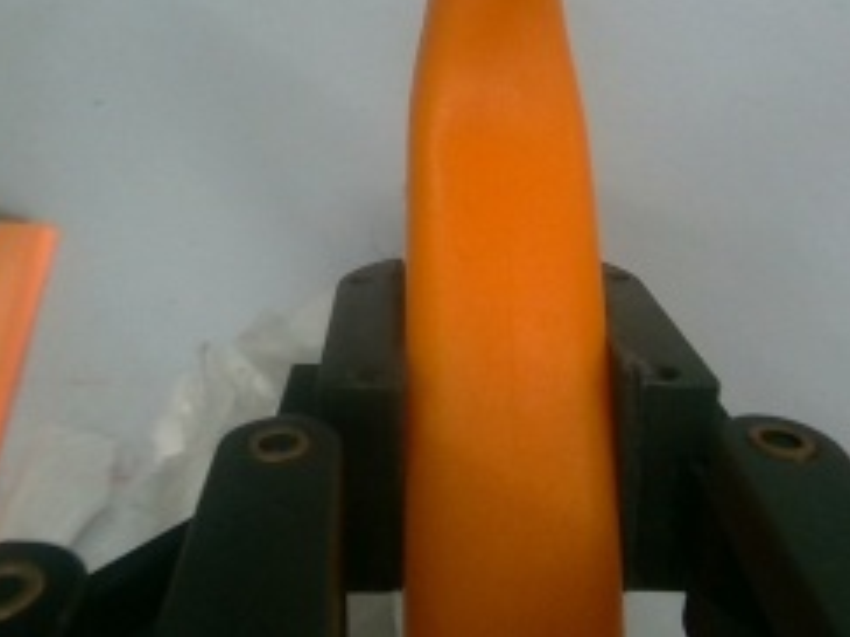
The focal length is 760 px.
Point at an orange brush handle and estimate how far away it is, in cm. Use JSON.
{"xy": [512, 484], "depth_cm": 7.9}
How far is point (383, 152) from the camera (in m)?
0.196
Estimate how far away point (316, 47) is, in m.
0.215
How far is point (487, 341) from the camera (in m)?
0.085
